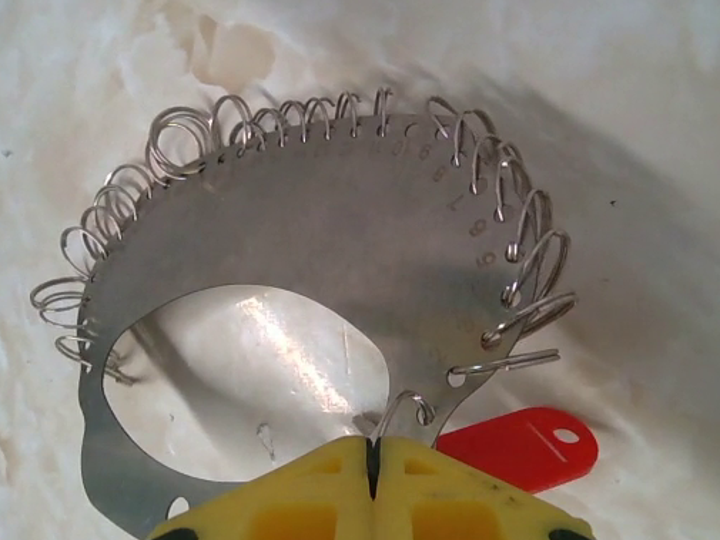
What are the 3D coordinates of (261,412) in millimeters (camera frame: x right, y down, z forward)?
(-32, 46, 184)

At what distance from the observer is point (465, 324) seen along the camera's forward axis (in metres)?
0.133

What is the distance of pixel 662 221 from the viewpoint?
13.3 cm

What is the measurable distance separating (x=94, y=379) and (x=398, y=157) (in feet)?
0.460

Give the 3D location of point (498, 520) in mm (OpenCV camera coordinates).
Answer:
(17, 30, 67)

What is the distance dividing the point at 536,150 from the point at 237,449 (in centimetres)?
13.3

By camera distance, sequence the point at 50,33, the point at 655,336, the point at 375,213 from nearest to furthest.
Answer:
the point at 655,336 < the point at 375,213 < the point at 50,33

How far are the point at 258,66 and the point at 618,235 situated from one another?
12.7 centimetres

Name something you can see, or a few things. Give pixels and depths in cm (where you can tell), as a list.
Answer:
- keyring (301, 237)
- red key (522, 448): 13.5 cm
- worktop (629, 52): 13.7 cm

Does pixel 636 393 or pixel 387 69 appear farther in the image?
pixel 387 69

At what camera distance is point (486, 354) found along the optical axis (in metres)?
0.129

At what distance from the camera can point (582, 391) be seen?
0.459ft

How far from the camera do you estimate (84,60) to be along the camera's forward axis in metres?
0.229

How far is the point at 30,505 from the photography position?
0.235m

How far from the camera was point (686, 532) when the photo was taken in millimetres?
129

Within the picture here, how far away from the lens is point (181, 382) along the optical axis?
200 mm

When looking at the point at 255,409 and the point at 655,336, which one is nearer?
the point at 655,336

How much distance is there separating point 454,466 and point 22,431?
22.7 cm
